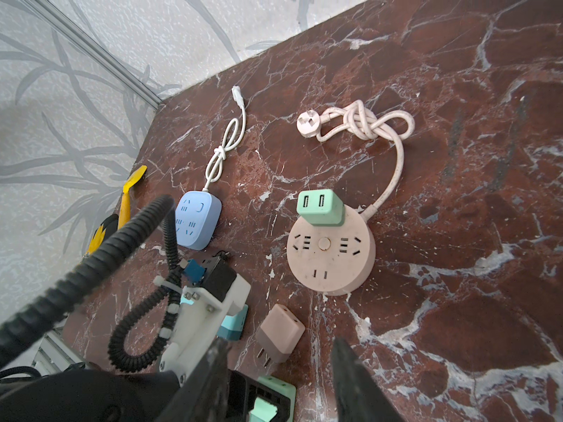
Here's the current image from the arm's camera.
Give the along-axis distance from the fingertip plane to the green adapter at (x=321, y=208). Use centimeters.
15.7 centimeters.
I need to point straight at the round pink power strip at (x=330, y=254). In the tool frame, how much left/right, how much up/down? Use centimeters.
6.4 centimeters to the right, then 7.2 centimeters down.
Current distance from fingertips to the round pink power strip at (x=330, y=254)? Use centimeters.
18.5 centimeters.
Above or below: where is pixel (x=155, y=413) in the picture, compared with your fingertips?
Below.
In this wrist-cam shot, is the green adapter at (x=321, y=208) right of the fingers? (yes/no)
Yes.
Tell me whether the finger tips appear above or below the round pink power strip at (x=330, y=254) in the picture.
Below.
